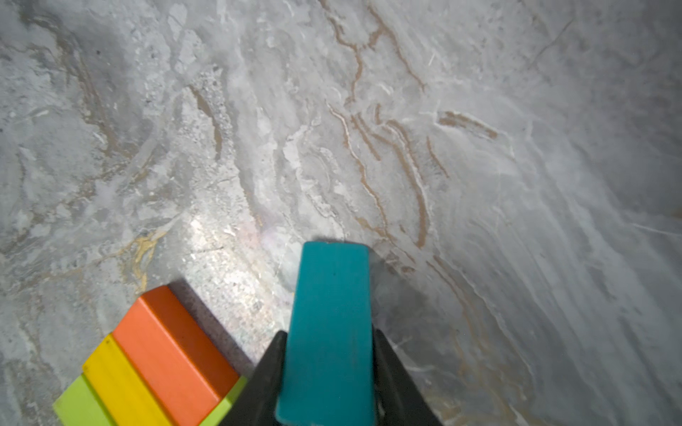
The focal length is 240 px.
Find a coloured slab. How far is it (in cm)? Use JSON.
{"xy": [328, 379], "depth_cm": 7.2}
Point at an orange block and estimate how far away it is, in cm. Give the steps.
Position in the image: (190, 377)
Opposite edges: (132, 305), (214, 407)
Size in the image = √((214 − 132)² + (407 − 305)²) = 131 px
Real size ≈ 5.8 cm
Depth = focal length × real size ÷ size in the image = 240 × 5.8 ÷ 131 = 10.6 cm
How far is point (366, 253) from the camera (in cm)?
9.9
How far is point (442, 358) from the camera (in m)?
0.101
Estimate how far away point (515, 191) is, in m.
0.094
